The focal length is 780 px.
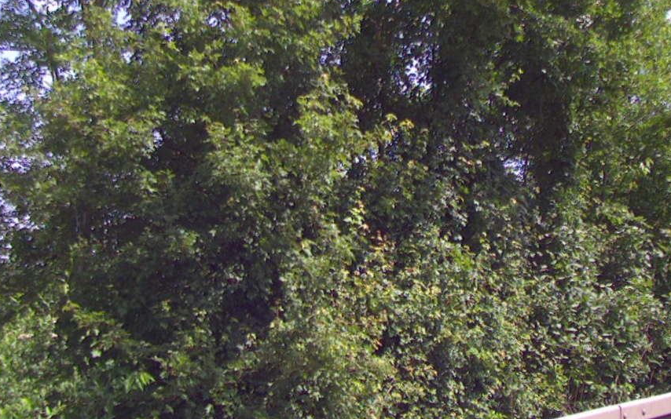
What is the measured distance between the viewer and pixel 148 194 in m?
5.23

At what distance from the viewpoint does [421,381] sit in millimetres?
6138

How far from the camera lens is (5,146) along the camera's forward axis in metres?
5.32

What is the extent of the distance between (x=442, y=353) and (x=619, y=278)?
4.79 metres

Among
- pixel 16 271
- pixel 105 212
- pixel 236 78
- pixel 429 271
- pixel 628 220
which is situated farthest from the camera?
pixel 628 220

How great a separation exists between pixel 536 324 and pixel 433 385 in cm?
170

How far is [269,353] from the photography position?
17.4ft

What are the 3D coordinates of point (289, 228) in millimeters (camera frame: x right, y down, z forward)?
(-353, 140, 5834)

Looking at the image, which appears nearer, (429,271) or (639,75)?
(429,271)

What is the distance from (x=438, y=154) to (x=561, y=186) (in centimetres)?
221

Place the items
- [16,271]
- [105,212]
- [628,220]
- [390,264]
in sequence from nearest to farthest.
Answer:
[105,212] < [390,264] < [16,271] < [628,220]

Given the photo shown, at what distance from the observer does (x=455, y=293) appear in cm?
718

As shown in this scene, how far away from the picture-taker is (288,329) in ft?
17.4

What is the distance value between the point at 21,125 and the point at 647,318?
282 inches

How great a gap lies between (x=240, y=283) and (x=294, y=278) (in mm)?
636

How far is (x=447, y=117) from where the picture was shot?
780cm

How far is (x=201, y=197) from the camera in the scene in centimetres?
541

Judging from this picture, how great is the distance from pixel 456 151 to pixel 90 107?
365 cm

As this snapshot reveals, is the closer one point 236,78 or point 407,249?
point 236,78

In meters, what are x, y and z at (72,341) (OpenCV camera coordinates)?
(-2.00, 0.97, 5.72)

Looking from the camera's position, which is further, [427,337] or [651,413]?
[651,413]

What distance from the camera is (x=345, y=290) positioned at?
6141mm

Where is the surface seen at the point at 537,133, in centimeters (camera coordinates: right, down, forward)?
(242, -87, 982)
